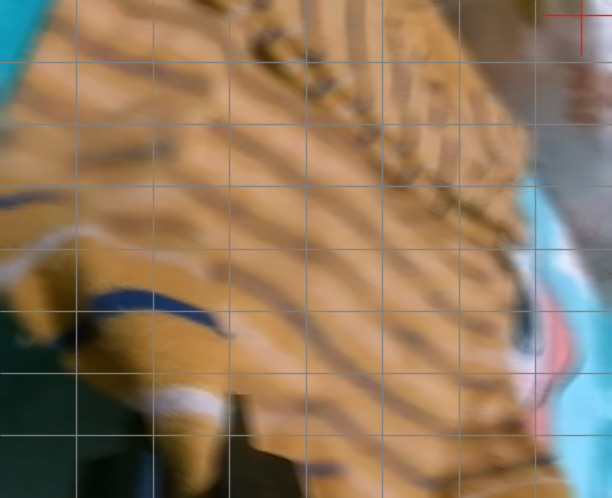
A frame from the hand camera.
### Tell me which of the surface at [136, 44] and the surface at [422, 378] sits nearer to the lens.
The surface at [136, 44]

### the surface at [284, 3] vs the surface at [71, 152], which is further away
The surface at [284, 3]

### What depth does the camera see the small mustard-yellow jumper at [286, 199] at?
267 mm

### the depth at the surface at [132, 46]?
223 mm

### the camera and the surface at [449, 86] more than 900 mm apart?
Nope

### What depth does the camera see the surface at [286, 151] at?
280 mm

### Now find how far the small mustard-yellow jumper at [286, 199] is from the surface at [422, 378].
135 mm

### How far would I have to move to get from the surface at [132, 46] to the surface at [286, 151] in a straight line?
94 mm

